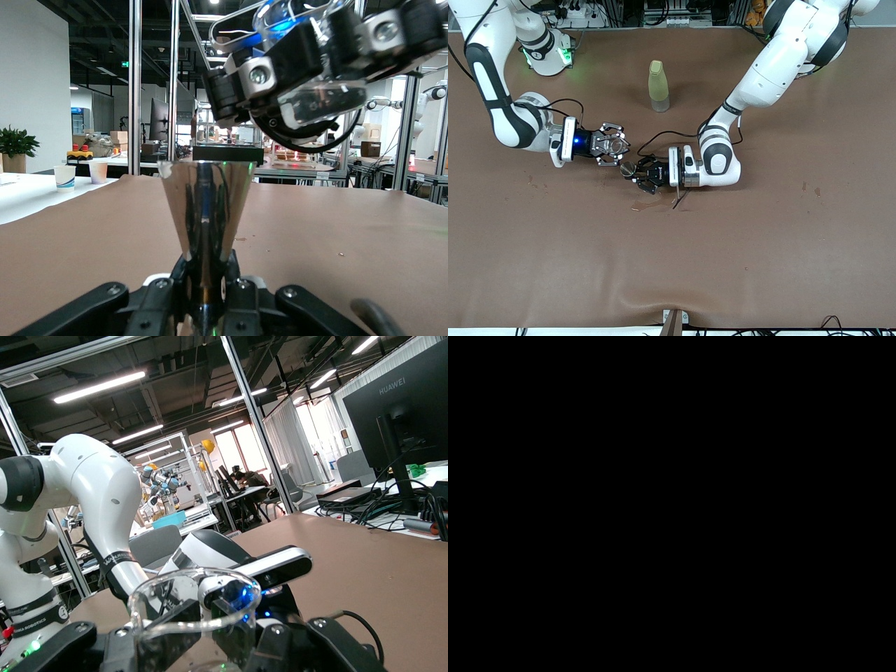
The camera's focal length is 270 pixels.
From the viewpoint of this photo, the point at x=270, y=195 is 37.3 inches away.
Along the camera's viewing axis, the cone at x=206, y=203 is 4.3 inches out.
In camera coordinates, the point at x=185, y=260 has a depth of 5.1 inches.
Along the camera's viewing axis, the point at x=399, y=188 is 46.0 inches out.
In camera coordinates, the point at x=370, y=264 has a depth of 17.9 inches.
